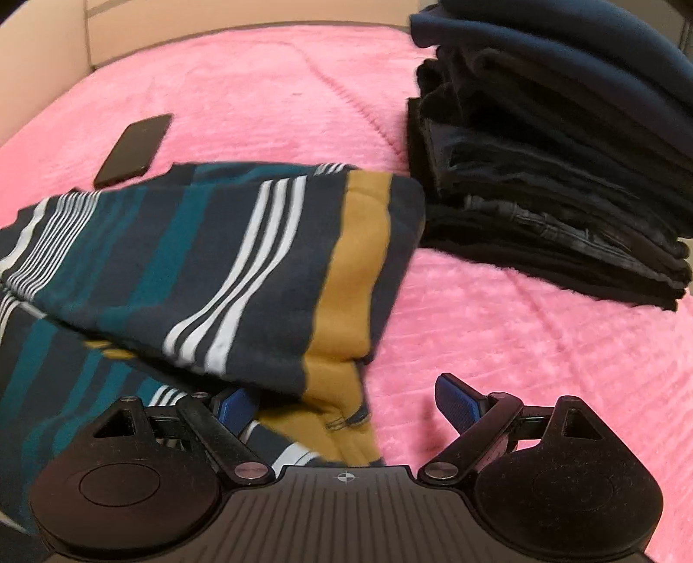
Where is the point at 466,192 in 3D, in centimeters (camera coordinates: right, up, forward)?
(8.8, 7.4, 20.7)

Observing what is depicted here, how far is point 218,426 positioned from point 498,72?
0.233m

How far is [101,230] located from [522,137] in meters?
0.331

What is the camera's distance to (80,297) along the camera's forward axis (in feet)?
0.533

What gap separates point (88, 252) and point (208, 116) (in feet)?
0.792

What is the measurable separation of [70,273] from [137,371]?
0.379 ft

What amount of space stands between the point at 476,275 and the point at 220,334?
0.559ft

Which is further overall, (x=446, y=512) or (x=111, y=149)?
(x=111, y=149)

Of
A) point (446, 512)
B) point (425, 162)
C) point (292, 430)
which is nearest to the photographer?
point (446, 512)

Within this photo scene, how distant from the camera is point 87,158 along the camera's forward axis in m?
0.289

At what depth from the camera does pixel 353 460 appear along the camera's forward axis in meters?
0.133

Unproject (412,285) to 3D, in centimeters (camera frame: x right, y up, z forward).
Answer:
(4.5, 0.7, 20.4)

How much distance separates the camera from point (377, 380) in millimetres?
166

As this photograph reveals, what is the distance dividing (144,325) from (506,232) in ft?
0.794

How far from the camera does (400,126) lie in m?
0.324

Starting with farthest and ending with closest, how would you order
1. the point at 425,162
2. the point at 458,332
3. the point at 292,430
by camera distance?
the point at 425,162 → the point at 458,332 → the point at 292,430

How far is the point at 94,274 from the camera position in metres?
0.175

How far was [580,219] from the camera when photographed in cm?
19.6

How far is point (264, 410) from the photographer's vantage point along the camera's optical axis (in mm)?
138

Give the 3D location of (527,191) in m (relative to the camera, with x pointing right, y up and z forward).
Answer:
(0.133, 0.076, 0.193)

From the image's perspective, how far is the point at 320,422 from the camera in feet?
0.449

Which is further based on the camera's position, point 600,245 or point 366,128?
point 366,128

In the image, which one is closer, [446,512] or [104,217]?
[446,512]
